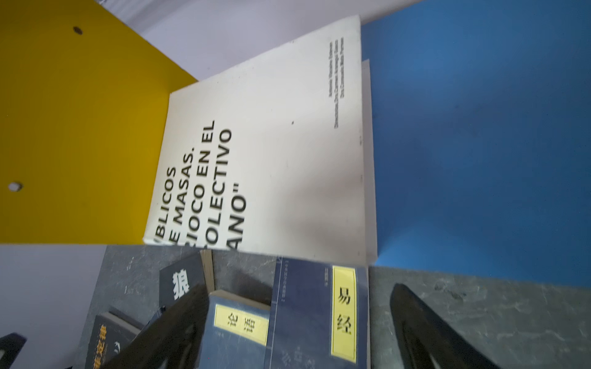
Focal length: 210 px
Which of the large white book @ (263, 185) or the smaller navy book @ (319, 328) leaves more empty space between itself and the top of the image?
The smaller navy book.
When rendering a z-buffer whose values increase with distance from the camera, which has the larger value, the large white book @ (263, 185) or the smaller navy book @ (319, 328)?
The smaller navy book.
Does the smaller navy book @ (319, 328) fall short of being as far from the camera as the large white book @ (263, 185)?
No.
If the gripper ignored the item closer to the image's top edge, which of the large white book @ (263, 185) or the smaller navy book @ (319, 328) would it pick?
The smaller navy book.
